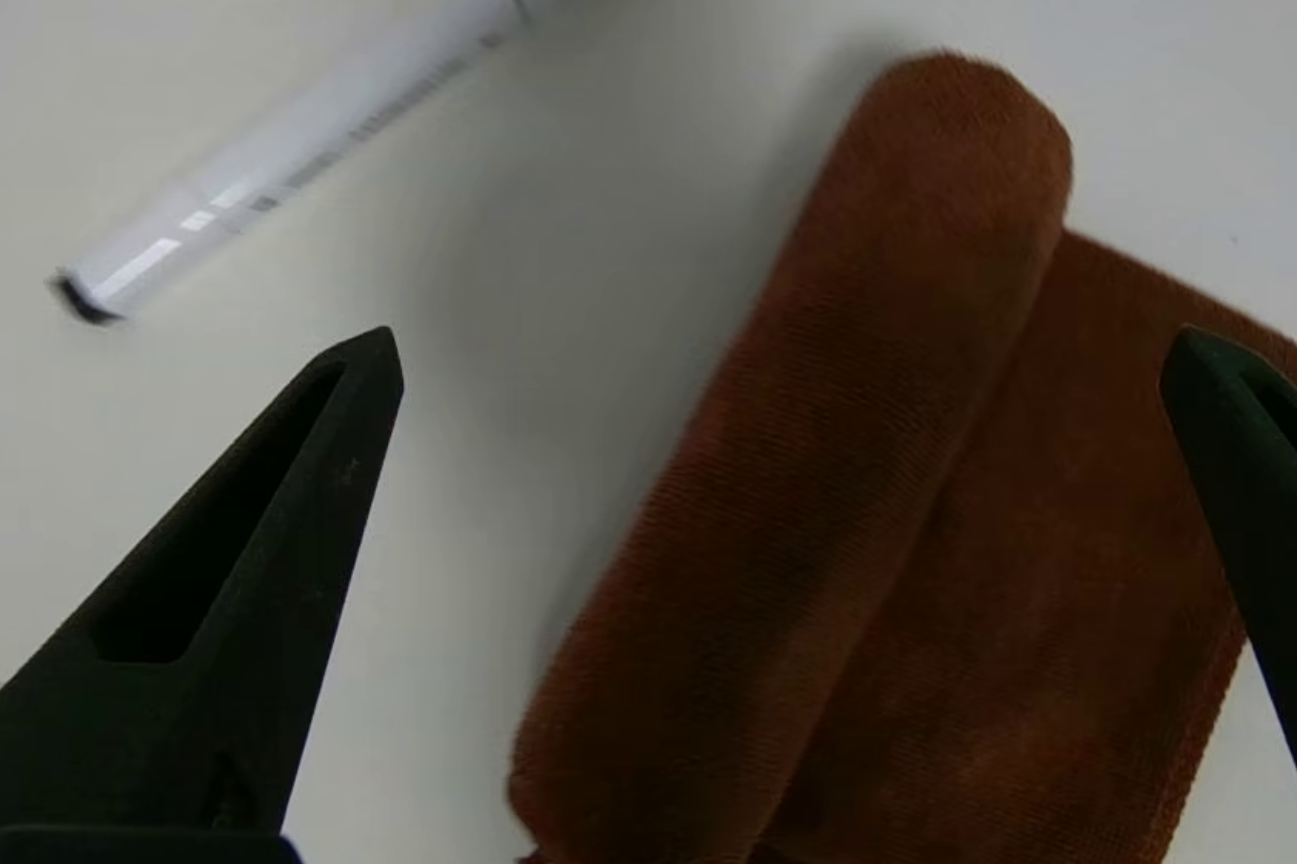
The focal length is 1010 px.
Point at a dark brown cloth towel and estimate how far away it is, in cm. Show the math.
Pixel: (864, 729)
Edges: (689, 424), (1216, 712)
Span in pixels = sqrt((1216 - 689)^2 + (712 - 424)^2) = 601 px
Real span: about 11.8 cm
Distance = focal length * real span / span in pixels = 1010 * 11.8 / 601 = 19.8 cm
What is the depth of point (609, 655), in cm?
17.6
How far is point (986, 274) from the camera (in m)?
0.191
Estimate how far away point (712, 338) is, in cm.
22.9
